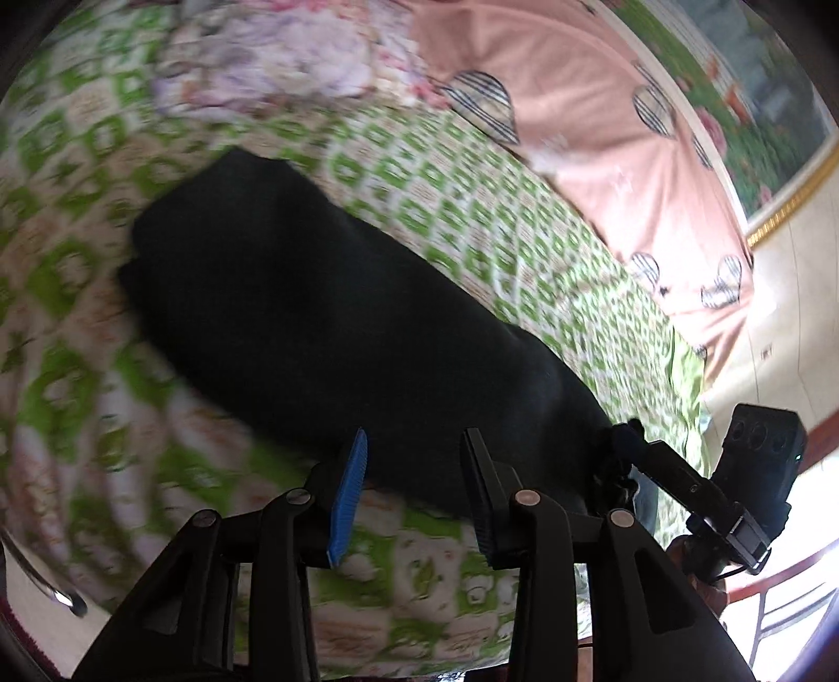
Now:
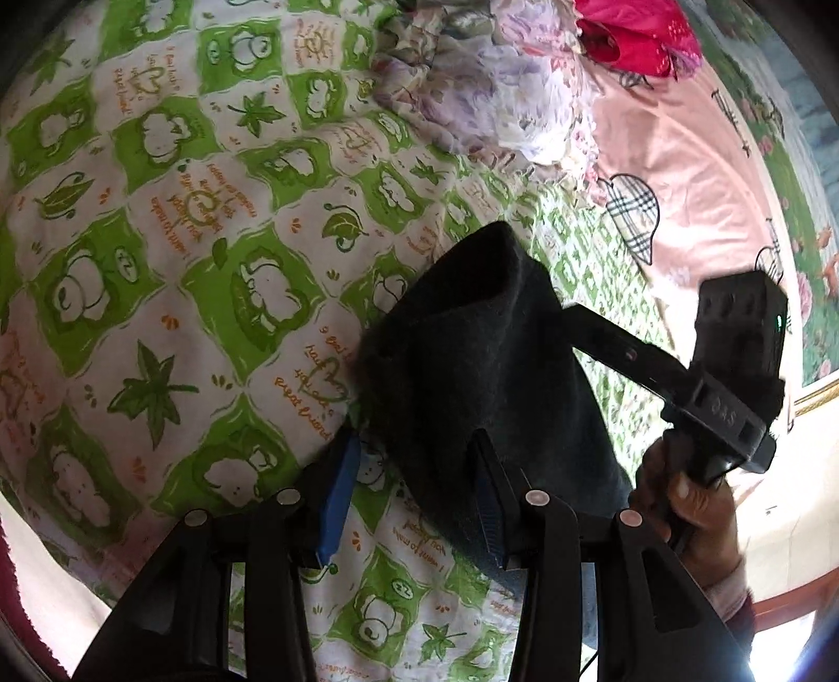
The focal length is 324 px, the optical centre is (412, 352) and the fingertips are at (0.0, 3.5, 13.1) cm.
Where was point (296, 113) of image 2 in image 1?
[89, 158]
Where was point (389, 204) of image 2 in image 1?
[158, 182]
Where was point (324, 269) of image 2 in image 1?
[104, 243]
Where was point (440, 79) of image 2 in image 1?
[209, 71]
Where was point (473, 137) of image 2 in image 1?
[252, 101]
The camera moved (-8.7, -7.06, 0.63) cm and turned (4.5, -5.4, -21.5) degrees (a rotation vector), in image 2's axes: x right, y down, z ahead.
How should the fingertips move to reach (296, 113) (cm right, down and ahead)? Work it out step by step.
Match in image 1: (89, 158)
Lens distortion: too large to triangulate
Estimated depth ≈ 12.1 cm
Right of the camera ≈ -5.8 cm
Down from the camera ≈ -11.9 cm
Offset = (right, down, depth) - fingertips = (-5.8, -11.9, 12.1) - (0.0, 3.5, 13.1) = (-5.8, -15.4, -1.0) cm
If I closed now, would that point be between the fingertips? no
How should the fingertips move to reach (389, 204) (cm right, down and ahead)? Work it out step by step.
Match in image 1: (158, 182)
Lens distortion: too large to triangulate
Estimated depth ≈ 15.0 cm
Right of the camera ≈ -1.2 cm
Down from the camera ≈ -7.4 cm
Offset = (right, down, depth) - fingertips = (-1.2, -7.4, 15.0) - (0.0, 3.5, 13.1) = (-1.2, -10.9, 1.9) cm
If I closed now, would that point be between the fingertips? no
